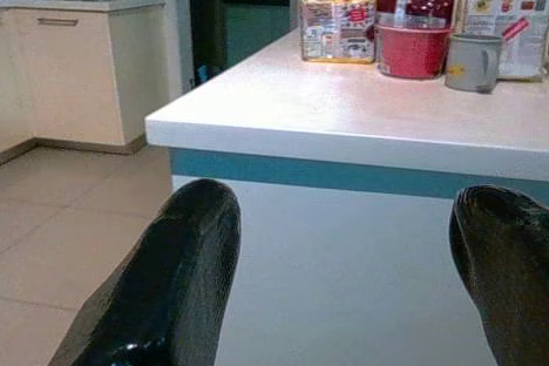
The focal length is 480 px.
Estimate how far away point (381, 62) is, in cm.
84.3
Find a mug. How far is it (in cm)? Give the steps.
Pixel: (474, 58)
Edge pixels: (448, 59), (497, 65)
Size in the image = sqrt((497 - 448)**2 + (65 - 59)**2) = 49 px
Real size ~ 7.3 cm
Depth = focal length * real size / size in the image = 480 * 7.3 / 49 = 71.5 cm
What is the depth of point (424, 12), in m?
0.87
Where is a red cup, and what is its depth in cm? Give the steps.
Pixel: (408, 52)
Edge pixels: (410, 77), (412, 28)
Size in the image = sqrt((412 - 410)**2 + (77 - 28)**2) = 49 px
Real size ~ 8.1 cm
Depth = focal length * real size / size in the image = 480 * 8.1 / 49 = 79.3 cm
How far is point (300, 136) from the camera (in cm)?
53.2
